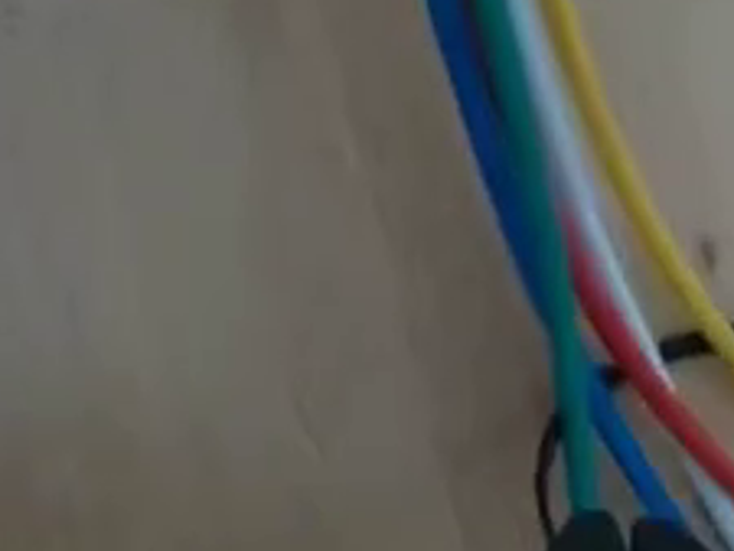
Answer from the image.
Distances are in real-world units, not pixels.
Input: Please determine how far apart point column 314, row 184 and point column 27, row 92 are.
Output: 0.044 metres
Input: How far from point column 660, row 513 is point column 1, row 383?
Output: 0.110 metres
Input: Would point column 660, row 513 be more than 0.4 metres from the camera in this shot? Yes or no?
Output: No
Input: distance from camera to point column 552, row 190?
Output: 0.182 metres
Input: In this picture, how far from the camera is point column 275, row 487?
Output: 0.166 metres
